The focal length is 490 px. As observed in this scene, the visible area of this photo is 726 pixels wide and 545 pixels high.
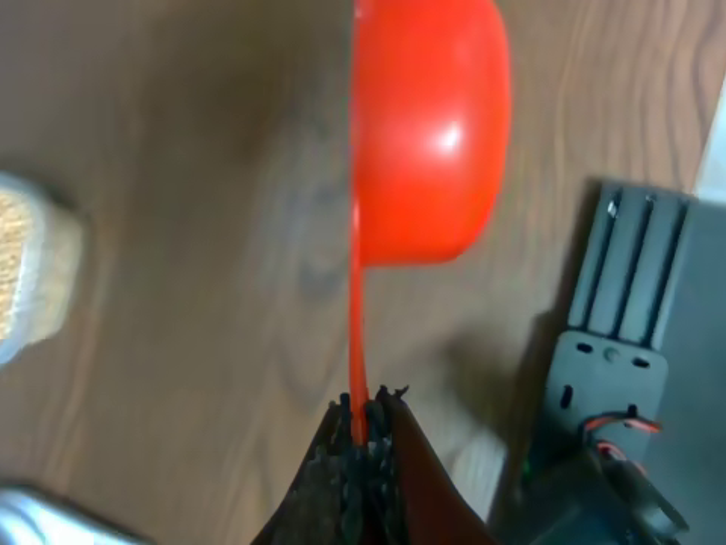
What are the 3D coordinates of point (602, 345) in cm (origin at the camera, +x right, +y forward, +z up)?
(15.5, 31.9, -4.8)

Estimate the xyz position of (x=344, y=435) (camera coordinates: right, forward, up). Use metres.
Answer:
(-0.003, 0.086, -0.029)

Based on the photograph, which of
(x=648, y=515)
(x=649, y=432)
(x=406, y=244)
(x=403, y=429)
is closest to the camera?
(x=403, y=429)

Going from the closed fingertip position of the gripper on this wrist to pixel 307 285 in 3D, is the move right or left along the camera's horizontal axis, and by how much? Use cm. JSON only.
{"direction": "left", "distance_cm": 4.4}

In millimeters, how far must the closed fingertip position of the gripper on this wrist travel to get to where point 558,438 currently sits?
278

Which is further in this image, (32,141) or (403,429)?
(32,141)

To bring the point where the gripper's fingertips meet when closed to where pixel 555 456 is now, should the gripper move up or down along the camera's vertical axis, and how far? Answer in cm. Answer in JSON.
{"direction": "down", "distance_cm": 8.7}

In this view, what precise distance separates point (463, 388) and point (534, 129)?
20.3cm

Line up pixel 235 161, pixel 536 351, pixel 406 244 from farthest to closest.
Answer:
pixel 235 161, pixel 536 351, pixel 406 244

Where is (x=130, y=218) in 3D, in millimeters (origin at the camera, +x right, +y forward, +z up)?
(-217, 453, 50)

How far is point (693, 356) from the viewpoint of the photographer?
12.99 inches

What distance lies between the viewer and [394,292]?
0.392m

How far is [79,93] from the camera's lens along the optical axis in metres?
0.467

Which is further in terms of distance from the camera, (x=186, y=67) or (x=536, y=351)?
(x=186, y=67)

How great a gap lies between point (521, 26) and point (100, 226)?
40.6 centimetres

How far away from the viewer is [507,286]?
37.2cm

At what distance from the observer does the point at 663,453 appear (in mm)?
333

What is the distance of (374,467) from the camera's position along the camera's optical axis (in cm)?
7.6

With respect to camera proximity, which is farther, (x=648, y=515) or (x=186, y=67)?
(x=186, y=67)

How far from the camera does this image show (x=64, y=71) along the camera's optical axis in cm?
47.2

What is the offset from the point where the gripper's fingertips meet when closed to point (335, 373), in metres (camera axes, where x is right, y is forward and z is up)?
(-0.021, 0.309, -0.048)

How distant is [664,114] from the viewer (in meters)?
0.345

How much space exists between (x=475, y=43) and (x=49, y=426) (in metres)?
0.543

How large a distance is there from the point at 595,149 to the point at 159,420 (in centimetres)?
42.9

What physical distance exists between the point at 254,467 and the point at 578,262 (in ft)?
1.023

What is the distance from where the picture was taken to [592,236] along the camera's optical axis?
34.4cm

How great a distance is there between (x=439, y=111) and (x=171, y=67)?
43.3 cm
